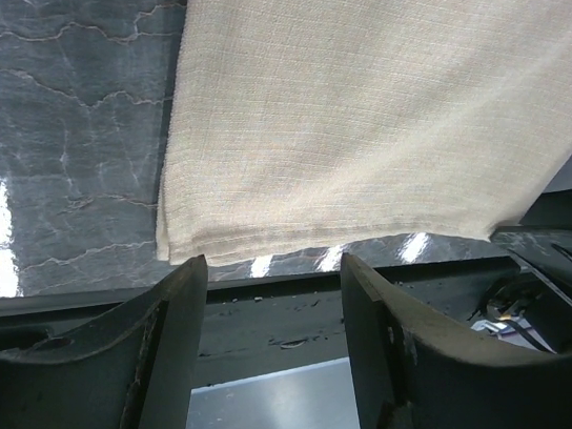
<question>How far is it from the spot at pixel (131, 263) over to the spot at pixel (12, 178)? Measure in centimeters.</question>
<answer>About 7.7 cm.</answer>
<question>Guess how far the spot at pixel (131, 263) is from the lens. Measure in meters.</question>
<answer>About 0.222 m.</answer>
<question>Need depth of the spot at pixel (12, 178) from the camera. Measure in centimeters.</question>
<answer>About 16.4 cm.</answer>
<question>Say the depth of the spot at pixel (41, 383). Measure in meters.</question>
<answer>About 0.046 m.</answer>
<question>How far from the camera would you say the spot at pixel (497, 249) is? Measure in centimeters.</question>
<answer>About 38.3 cm.</answer>
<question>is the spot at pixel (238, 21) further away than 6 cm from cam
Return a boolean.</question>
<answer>True</answer>
